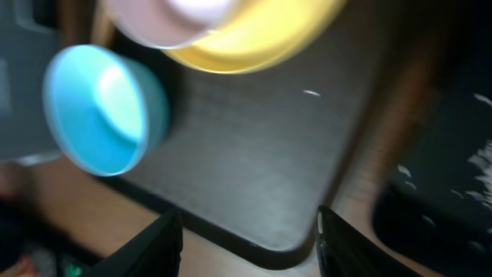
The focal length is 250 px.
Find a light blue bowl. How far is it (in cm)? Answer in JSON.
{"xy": [106, 108], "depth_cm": 28.0}
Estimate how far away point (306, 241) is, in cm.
23.3
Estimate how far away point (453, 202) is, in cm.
18.3
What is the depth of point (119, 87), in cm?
26.9
